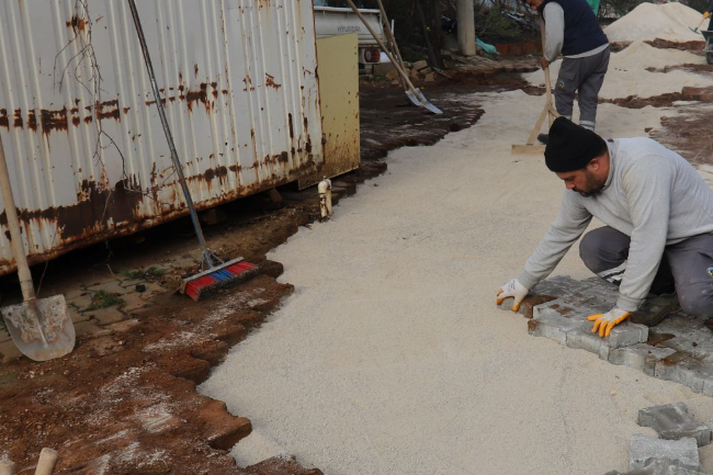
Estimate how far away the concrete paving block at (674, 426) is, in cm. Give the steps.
Edge pixels: (637, 416), (711, 431)
Physical span ~ 33.9 cm
Span in the image = sqrt((711 - 637)**2 + (431 - 416)**2) = 76 px
Focal length ~ 810 px
Distance = focal length * physical span / span in the image = 810 * 33.9 / 76 = 361.3 cm
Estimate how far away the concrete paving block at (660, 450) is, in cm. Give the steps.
Edge pixels: (628, 452), (698, 451)
Physical span ~ 28.5 cm
Span in the image = sqrt((698 - 628)**2 + (452 - 451)**2) = 70 px
Distance = focal length * physical span / span in the image = 810 * 28.5 / 70 = 329.8 cm
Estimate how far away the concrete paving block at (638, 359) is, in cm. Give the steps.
Edge pixels: (608, 360), (676, 351)
Physical span ~ 35.6 cm
Span in the image = sqrt((676 - 608)**2 + (360 - 351)**2) = 69 px
Distance = focal length * physical span / span in the image = 810 * 35.6 / 69 = 417.9 cm
